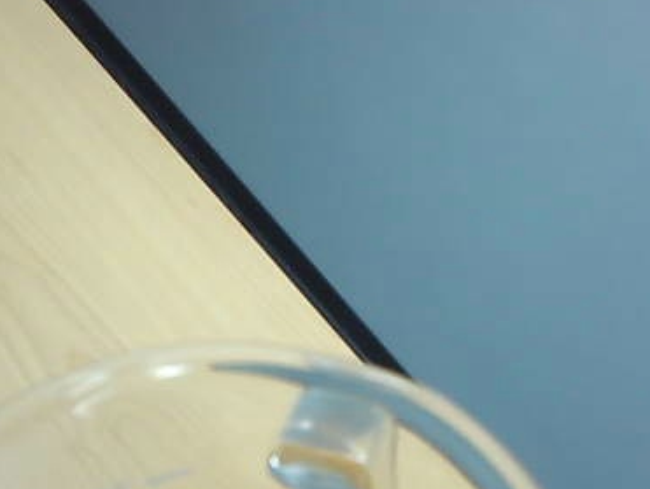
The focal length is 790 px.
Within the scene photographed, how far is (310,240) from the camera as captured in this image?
184.5cm

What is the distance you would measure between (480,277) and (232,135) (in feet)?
2.191

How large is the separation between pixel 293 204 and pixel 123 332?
1401 mm

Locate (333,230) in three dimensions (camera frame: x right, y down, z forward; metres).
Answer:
(0.020, -0.031, 1.803)

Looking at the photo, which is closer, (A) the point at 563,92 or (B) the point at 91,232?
(B) the point at 91,232

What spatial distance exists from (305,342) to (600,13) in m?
1.107

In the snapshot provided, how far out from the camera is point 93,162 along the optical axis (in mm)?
527

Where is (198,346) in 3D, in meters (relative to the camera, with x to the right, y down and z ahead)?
(-0.074, 0.060, 0.468)

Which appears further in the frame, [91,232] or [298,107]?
[298,107]

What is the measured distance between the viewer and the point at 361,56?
5.440 ft

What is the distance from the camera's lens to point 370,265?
178.2 centimetres

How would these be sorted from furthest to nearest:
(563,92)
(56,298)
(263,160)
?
(263,160)
(563,92)
(56,298)

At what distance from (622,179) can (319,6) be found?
0.699 meters

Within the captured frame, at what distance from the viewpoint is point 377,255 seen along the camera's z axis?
5.794 ft

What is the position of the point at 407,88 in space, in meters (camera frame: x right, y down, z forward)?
(0.167, -0.314, 1.629)

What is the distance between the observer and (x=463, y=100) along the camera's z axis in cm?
158.1

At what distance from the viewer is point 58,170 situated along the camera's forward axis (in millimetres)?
502

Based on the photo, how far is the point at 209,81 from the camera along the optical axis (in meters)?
1.869

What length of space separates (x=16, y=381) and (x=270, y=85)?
1462 mm

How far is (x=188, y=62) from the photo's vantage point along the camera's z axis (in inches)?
74.05

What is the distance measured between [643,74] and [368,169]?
0.574 meters

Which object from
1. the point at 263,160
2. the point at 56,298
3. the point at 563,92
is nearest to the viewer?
the point at 56,298

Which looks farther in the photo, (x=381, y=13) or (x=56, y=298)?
(x=381, y=13)
